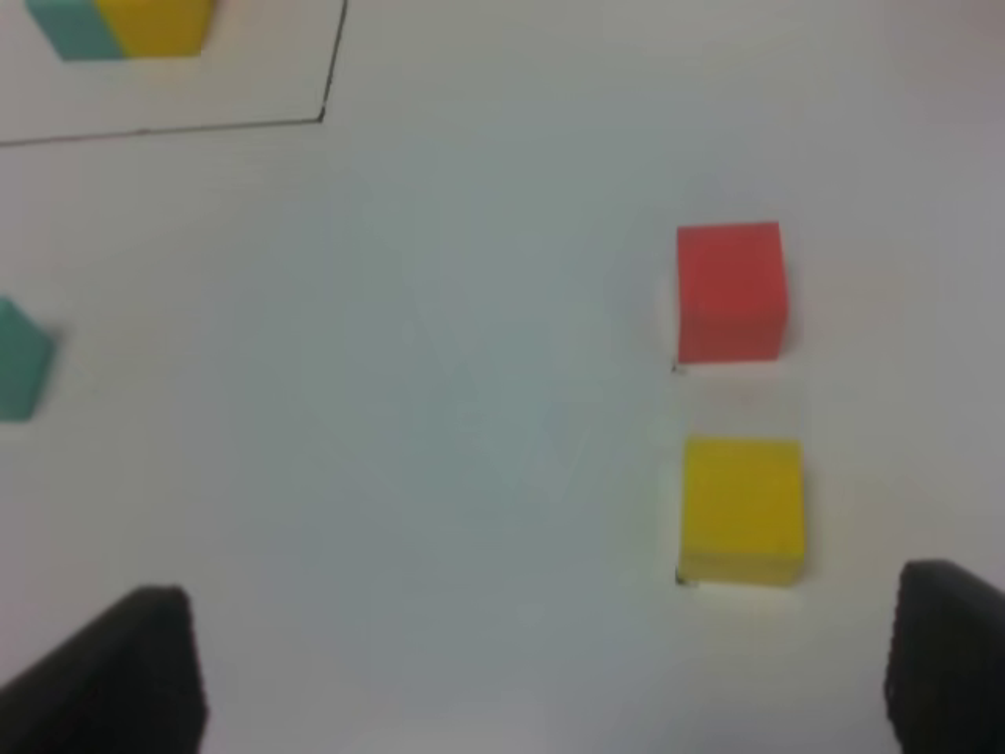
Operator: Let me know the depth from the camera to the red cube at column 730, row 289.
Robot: Estimated at 36.6 centimeters.
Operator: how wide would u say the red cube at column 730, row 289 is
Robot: My estimate is 4.0 centimeters.
